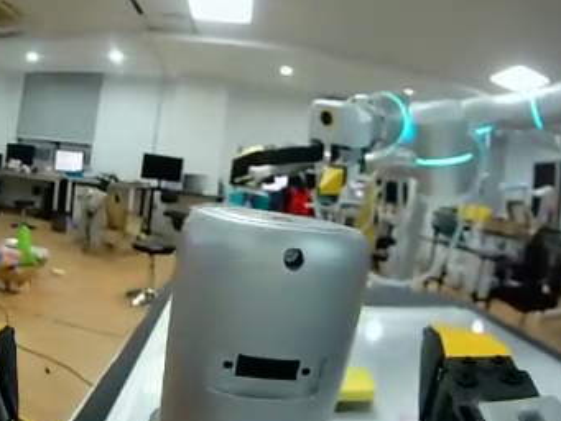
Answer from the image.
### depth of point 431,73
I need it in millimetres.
3965 mm

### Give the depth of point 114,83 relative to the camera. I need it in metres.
4.460 m

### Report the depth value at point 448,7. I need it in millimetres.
2409 mm

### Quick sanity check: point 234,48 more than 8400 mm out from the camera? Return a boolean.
False

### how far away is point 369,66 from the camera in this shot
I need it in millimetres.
4022 mm

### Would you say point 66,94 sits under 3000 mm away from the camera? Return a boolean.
False

